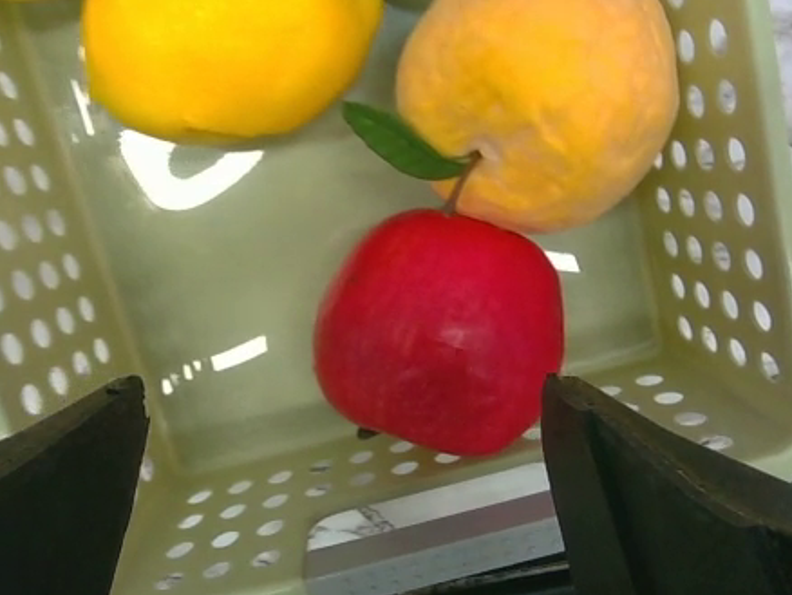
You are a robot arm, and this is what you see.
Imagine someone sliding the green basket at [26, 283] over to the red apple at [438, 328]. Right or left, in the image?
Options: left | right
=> right
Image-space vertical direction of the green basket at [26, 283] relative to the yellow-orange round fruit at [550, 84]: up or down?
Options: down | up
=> down
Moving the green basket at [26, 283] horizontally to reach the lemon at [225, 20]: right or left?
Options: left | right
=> right
